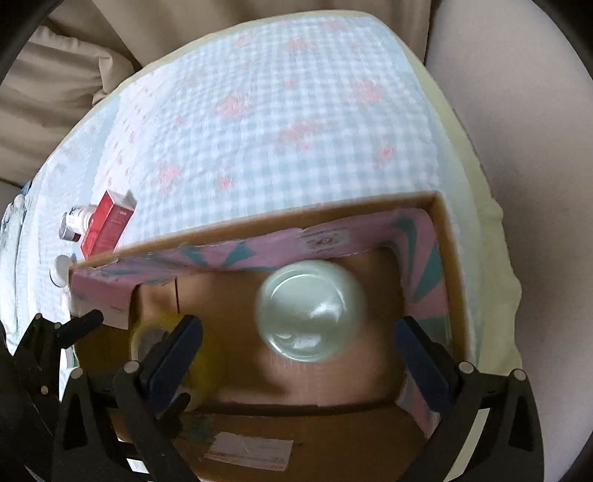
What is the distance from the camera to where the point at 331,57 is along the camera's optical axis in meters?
0.238

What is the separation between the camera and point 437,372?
63 millimetres

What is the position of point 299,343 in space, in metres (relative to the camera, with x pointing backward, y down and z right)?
(-0.163, 0.072, 0.003)

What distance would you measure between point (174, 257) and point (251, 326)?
0.095m

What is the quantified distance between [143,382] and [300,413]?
0.169 m

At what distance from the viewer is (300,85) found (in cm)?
23.3

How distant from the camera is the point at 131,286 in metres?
0.220

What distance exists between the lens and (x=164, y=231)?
0.769ft

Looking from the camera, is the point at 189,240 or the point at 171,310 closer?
the point at 189,240

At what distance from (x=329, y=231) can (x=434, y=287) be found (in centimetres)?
6.5

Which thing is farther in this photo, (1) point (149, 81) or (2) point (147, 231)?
(1) point (149, 81)

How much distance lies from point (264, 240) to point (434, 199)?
92 millimetres

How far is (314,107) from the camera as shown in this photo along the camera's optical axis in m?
0.222

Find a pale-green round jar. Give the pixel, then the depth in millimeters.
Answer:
(310,310), 164 millimeters

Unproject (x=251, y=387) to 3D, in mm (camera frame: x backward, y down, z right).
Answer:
(-187, 132, -41)

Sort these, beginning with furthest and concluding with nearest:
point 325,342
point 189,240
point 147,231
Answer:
point 147,231
point 325,342
point 189,240

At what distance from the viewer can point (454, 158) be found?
185 mm

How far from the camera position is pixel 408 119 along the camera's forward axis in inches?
7.87
